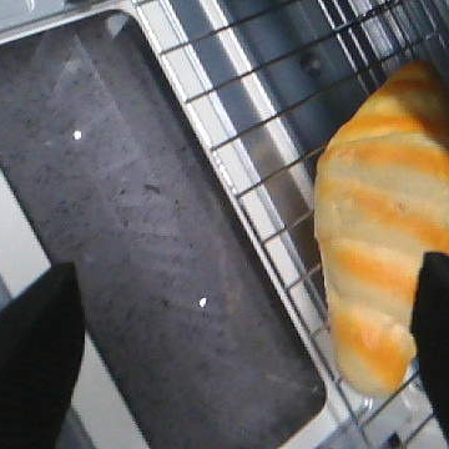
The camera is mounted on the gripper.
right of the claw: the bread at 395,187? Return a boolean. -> True
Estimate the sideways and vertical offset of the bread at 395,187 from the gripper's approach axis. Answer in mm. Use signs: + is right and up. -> (58, -35)
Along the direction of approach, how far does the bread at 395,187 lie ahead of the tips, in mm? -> 124
